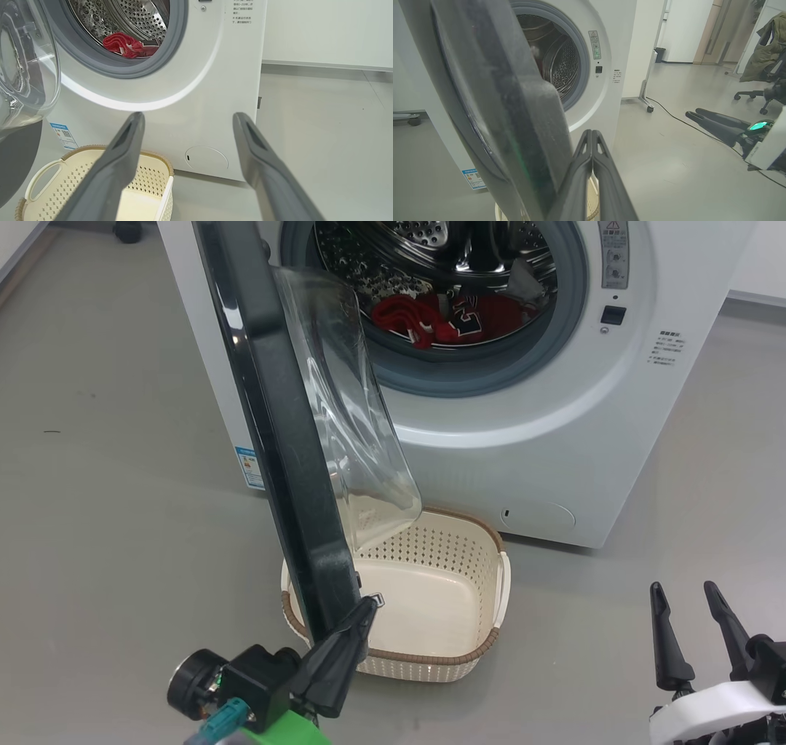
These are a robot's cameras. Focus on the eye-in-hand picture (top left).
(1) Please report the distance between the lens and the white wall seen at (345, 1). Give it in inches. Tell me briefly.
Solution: Along the camera's viewing axis, the white wall seen at (345, 1) is 29.7 in out.
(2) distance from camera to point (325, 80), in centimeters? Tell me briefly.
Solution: Relative to the camera, point (325, 80) sits at a depth of 93.8 cm.
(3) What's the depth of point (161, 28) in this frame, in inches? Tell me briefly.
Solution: From the lens, point (161, 28) is about 29.0 in away.
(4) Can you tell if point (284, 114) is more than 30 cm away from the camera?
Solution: Yes
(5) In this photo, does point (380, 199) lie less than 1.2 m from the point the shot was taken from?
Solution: Yes
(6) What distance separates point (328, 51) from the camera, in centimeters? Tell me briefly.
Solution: Point (328, 51) appears at a camera distance of 88.1 cm.
